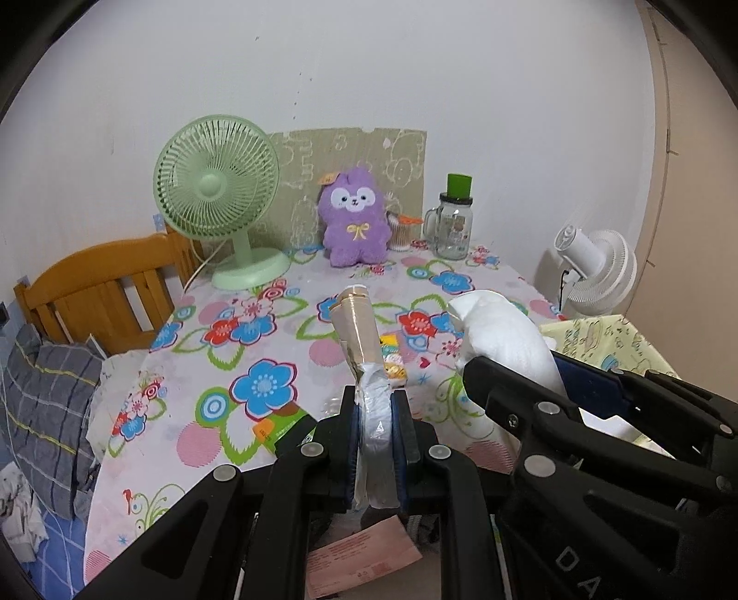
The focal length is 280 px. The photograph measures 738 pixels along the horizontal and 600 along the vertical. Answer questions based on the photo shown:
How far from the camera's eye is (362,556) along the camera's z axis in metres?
0.144

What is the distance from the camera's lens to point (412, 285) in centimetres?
49.9

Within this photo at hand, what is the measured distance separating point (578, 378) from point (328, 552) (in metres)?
0.190

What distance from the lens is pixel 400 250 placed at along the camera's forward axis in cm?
63.5

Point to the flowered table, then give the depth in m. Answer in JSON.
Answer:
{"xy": [258, 332], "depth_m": 0.392}

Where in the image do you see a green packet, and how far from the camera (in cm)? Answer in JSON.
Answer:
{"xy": [281, 429], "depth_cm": 23.7}

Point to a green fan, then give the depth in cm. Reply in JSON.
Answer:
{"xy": [221, 203], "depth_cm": 36.5}

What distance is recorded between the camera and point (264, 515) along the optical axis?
0.050 meters

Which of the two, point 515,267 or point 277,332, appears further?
point 515,267

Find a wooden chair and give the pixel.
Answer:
[101, 286]

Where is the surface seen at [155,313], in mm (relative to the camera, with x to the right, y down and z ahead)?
(-609, -26, 630)

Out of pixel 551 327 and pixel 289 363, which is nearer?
pixel 551 327

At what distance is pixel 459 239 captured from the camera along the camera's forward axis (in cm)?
56.3

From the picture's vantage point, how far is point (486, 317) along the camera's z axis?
0.124 metres

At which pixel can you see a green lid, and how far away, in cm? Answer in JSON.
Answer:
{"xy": [459, 186], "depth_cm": 51.0}

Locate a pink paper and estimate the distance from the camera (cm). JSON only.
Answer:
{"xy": [365, 559], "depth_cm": 14.2}

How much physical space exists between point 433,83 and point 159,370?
2.559 feet

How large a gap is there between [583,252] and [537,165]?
28.0 cm

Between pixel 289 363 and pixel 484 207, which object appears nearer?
pixel 289 363

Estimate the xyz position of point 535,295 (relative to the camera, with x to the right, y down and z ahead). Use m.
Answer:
(0.316, -0.053, 0.483)

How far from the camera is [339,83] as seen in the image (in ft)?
1.474

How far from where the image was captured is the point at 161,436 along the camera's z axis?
23.5 cm

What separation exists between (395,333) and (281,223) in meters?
0.418
